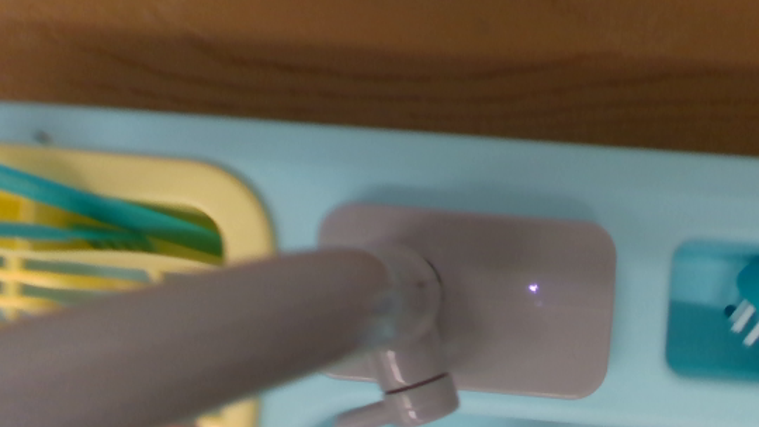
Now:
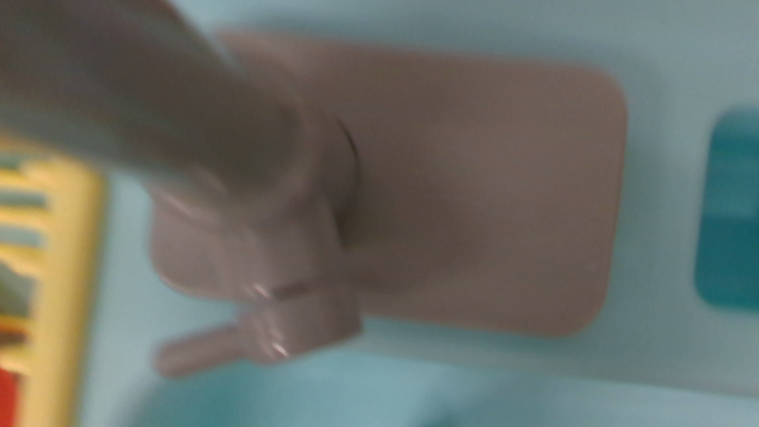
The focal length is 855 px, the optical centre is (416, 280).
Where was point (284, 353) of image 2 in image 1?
[418, 421]
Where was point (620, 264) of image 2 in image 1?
[615, 348]
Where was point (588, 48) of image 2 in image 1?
[588, 205]
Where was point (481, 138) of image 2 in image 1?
[522, 272]
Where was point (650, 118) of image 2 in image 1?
[631, 250]
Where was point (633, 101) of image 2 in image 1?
[619, 240]
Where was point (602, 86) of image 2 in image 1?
[599, 237]
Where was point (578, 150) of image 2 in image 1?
[585, 279]
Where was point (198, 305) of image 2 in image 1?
[334, 382]
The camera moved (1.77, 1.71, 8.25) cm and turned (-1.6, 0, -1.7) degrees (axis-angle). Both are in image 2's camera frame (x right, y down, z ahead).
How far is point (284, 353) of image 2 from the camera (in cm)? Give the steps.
Match in image 1: (418, 421)
Lens distortion: small
Corrected for the turn = (418, 421) rotated by (1.6, 0, 1.7) degrees = (414, 397)
Shift in x = 414 - 284 = 130 px
Pixels from centre = 414 - 416 = -2 px
Depth = (focal length * move right - pixels from centre * move ahead) / shift = (855 * 1.77 - (-2) * 8.25) / 130 = (1513.35 - (-16.5)) / 130 = 1529.85 / 130 = 11.8 cm
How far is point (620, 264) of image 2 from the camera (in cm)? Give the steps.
Match in image 1: (615, 348)
Lens distortion: small
Corrected for the turn = (615, 348) rotated by (1.6, 0, 1.7) degrees = (613, 330)
Shift in y = 330 - 264 = 66 px
Pixels from centre = 330 - 280 = 50 px
Depth = (focal length * move down - pixels from centre * move ahead) / shift = (855 * 1.71 - 50 * 8.25) / 66 = (1462.05 - 412.5) / 66 = 1049.55 / 66 = 15.9 cm
